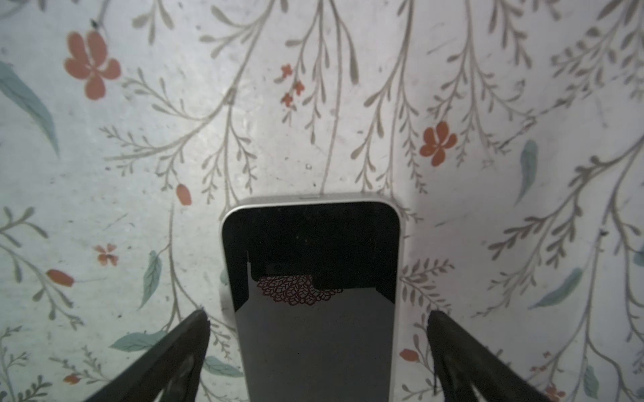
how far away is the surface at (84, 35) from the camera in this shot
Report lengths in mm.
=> 74
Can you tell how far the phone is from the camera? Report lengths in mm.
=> 102
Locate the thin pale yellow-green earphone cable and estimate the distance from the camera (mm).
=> Not in frame
